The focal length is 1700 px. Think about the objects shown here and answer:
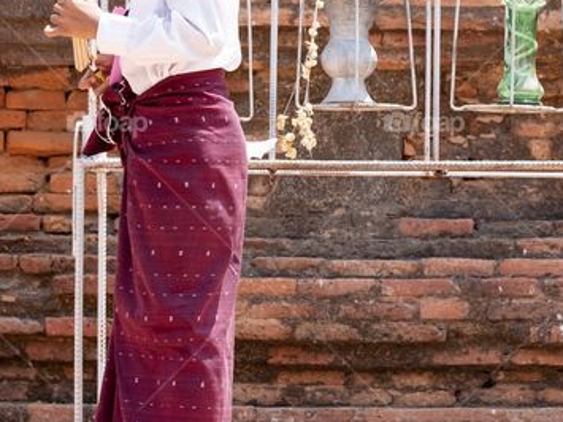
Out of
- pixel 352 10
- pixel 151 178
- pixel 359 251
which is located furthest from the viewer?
pixel 359 251

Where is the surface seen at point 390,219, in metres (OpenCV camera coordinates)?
(0.38, 0.03, 5.89)

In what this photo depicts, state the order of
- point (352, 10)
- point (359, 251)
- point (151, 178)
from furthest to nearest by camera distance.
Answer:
point (359, 251)
point (352, 10)
point (151, 178)

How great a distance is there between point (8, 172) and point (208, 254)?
80.7 inches

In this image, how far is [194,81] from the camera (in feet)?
13.5

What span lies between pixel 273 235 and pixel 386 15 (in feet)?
2.80

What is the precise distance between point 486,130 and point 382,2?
586 mm

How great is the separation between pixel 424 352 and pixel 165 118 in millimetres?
1908

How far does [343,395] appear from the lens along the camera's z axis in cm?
573

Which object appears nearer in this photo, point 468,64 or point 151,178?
point 151,178

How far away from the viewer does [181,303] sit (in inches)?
159

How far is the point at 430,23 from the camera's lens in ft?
16.1

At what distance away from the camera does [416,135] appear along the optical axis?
5.96 metres

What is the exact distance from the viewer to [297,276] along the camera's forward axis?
5.71m

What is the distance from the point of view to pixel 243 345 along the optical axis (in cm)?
573

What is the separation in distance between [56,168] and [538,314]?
1.72 m

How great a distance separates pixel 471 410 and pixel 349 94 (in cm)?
134

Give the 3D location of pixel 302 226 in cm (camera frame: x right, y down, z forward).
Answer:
(7, 5, 592)

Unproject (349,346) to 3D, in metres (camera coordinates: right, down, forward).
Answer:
(0.23, 0.45, 5.71)

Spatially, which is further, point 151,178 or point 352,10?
point 352,10

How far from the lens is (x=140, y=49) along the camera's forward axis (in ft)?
12.9

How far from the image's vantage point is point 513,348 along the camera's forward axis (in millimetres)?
5686
